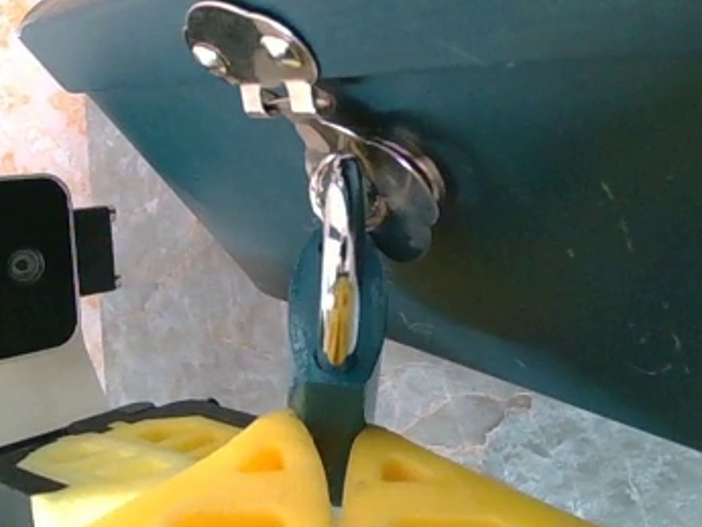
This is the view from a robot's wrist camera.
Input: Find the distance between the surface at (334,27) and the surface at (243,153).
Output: 0.05 meters
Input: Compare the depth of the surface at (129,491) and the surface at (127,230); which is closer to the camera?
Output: The surface at (129,491)
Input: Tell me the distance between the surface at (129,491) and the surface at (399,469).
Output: 0.06 meters
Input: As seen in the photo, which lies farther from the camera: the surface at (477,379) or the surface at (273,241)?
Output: The surface at (477,379)
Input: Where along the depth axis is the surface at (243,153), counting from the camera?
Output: 0.11 meters
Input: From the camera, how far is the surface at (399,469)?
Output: 0.08 meters
